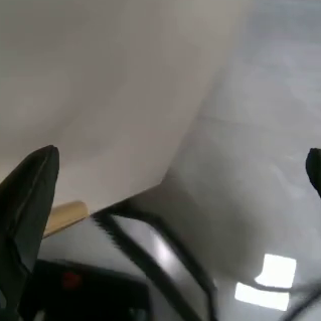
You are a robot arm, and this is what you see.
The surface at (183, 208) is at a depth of 725 millimetres.
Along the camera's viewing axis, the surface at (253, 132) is 691 millimetres out.
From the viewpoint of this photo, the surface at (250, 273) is 700 millimetres away.
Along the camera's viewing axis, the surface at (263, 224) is 691 millimetres out.
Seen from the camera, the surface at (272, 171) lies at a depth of 685 millimetres.
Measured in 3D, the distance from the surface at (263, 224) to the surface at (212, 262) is 137 millimetres.
